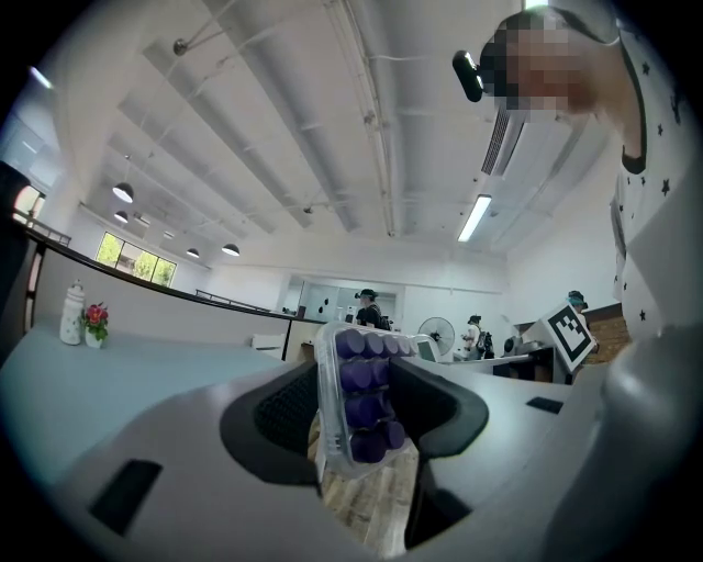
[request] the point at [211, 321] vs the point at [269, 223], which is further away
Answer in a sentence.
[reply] Checking the point at [211, 321] against the point at [269, 223], the farther from the camera turns out to be the point at [269, 223].
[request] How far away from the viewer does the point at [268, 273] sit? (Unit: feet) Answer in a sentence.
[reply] The camera depth at the point at [268, 273] is 16.1 ft.
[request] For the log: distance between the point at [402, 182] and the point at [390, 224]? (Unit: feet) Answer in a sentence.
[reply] The estimated distance from the point at [390, 224] to the point at [402, 182] is 3.5 ft.
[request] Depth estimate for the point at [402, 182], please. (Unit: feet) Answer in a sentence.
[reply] In this image, the depth of the point at [402, 182] is roughly 8.4 ft.
